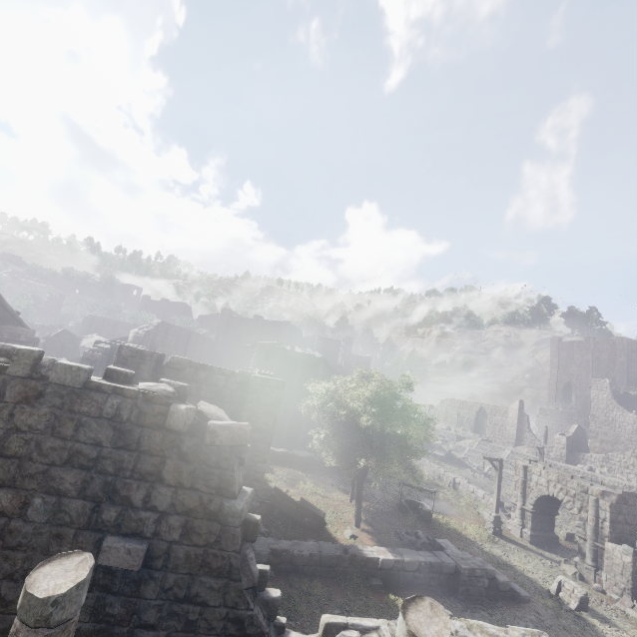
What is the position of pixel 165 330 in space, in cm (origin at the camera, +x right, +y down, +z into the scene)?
(-1499, 133, 3119)

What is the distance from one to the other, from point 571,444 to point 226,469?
4611cm

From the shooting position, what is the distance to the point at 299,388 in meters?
34.2

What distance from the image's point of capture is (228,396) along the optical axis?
11955 mm

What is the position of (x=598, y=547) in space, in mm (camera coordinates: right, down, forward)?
(15272, 12569, 17404)

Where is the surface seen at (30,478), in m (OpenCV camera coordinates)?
(-4.54, 2.54, 5.02)

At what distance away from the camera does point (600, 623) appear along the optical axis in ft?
43.7

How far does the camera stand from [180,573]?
518 centimetres

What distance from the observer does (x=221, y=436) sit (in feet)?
17.9

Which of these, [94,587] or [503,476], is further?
[503,476]

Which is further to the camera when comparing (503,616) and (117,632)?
(503,616)

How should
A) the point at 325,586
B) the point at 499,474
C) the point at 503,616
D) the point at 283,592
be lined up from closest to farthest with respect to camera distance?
the point at 283,592, the point at 325,586, the point at 503,616, the point at 499,474

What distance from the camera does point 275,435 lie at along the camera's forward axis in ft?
106

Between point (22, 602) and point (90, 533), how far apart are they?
283 centimetres

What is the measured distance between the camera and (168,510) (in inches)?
208

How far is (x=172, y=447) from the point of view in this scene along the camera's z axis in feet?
17.8

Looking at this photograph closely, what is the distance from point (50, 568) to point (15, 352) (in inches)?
150

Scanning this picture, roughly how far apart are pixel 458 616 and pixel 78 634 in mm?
12585

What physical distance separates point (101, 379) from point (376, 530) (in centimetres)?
1710

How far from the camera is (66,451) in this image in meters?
5.16

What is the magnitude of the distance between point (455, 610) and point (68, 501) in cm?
1386

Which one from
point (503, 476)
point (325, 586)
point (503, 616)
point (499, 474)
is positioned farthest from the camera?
point (503, 476)

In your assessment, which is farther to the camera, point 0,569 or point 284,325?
point 284,325
